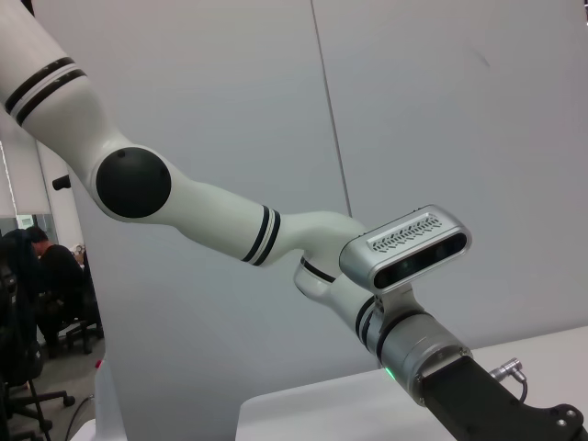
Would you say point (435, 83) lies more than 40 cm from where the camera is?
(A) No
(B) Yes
B
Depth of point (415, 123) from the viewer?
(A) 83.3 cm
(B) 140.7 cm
A
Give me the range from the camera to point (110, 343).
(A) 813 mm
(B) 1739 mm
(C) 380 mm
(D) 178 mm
A
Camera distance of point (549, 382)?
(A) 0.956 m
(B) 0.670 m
B
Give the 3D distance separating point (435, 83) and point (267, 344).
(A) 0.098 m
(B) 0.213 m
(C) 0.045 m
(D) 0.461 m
D
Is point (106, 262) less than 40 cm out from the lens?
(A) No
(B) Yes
A
